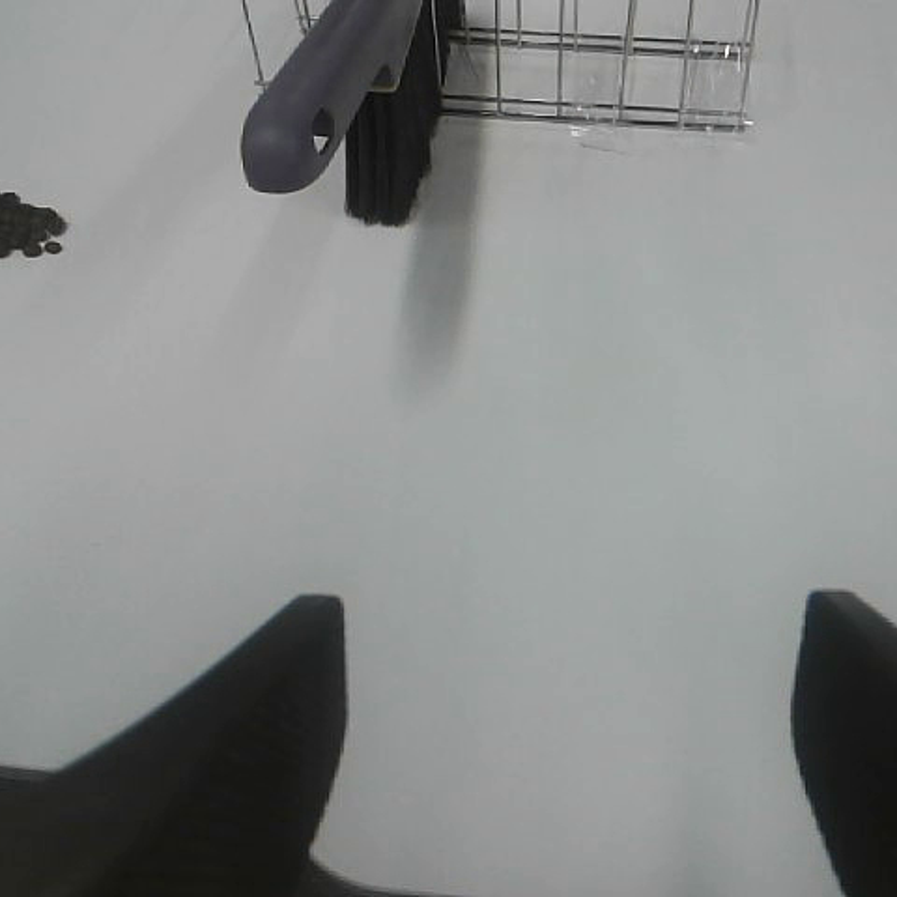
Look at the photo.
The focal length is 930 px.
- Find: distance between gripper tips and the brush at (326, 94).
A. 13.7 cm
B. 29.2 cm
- B
